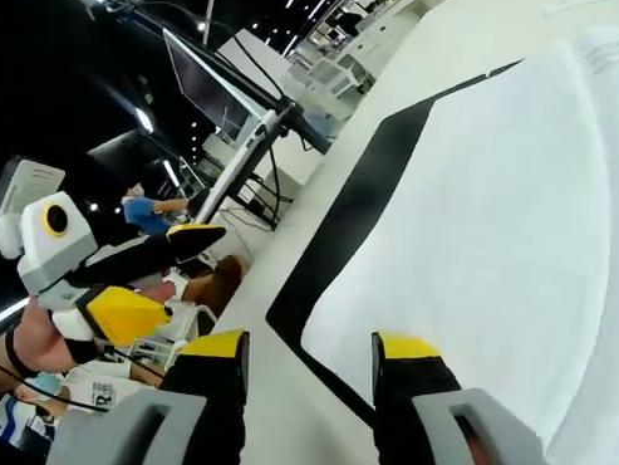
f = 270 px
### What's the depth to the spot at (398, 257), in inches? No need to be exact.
About 7 in from the camera.

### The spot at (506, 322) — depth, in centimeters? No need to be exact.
Maybe 9 cm.

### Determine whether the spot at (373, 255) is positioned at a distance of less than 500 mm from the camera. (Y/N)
Y

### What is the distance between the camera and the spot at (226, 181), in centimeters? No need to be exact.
It's about 39 cm away.

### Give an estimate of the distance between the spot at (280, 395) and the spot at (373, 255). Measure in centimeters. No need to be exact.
Roughly 14 cm.

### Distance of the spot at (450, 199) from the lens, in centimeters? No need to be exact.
16 cm.

